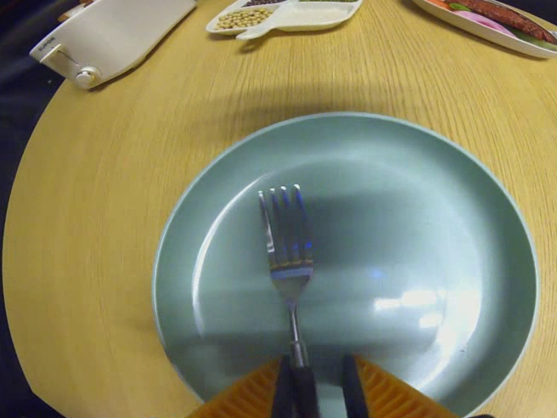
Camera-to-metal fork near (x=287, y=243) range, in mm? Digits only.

150

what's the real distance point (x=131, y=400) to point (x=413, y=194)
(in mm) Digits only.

283

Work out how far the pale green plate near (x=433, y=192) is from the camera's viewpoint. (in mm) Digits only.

139

